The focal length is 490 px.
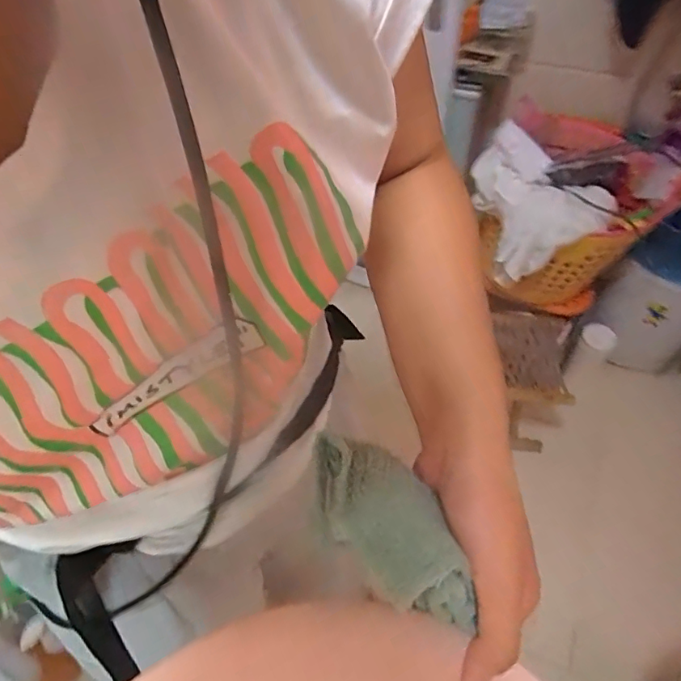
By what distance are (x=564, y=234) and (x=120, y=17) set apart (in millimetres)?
1014

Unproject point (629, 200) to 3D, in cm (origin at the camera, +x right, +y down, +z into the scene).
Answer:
(70.4, -34.0, 118.4)

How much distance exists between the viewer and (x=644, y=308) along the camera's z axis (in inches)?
50.36

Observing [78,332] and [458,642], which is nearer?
[78,332]

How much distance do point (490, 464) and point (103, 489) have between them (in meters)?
0.204

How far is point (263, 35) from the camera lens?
189 mm

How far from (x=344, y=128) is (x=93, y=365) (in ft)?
0.508

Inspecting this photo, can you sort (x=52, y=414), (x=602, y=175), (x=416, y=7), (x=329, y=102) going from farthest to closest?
(x=602, y=175) → (x=416, y=7) → (x=329, y=102) → (x=52, y=414)

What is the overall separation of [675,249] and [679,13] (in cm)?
51.8

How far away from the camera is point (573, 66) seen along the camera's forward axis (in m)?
1.285

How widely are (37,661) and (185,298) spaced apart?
1.193m

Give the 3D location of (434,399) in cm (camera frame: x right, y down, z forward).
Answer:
(5.7, 3.6, 29.5)

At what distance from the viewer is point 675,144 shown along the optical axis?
1.167 meters

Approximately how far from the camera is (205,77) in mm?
181

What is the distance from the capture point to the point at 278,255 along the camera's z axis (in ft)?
0.751

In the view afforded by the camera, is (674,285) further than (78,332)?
Yes

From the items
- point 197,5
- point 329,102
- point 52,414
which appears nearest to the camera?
point 197,5

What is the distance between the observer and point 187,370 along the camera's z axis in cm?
24.3

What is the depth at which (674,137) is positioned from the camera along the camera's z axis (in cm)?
117.7

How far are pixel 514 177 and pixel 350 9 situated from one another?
95.9 centimetres

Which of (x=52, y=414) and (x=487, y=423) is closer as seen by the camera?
(x=52, y=414)

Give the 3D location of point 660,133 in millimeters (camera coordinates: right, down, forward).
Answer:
(794, -515, 1207)

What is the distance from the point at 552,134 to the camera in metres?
1.248
